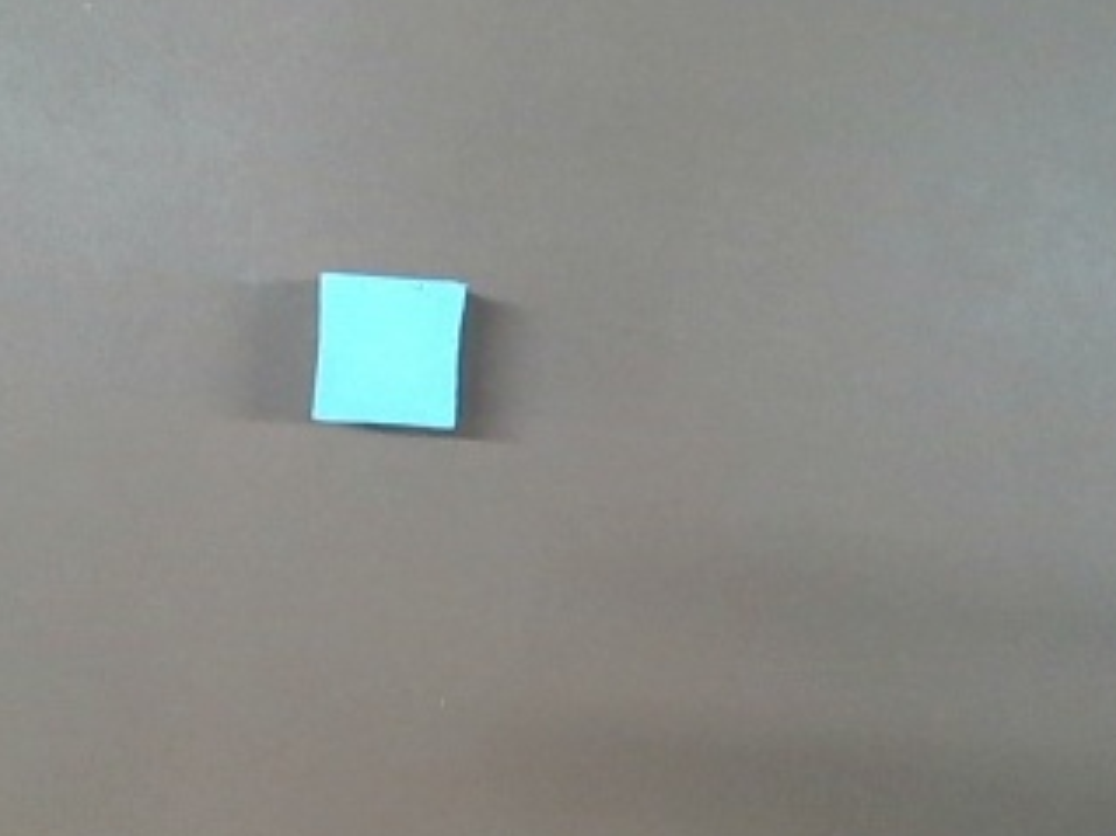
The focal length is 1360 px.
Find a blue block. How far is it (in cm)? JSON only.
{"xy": [390, 355], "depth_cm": 55.1}
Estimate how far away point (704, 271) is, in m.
0.598
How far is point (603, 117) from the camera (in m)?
0.588
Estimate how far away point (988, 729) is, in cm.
62.8
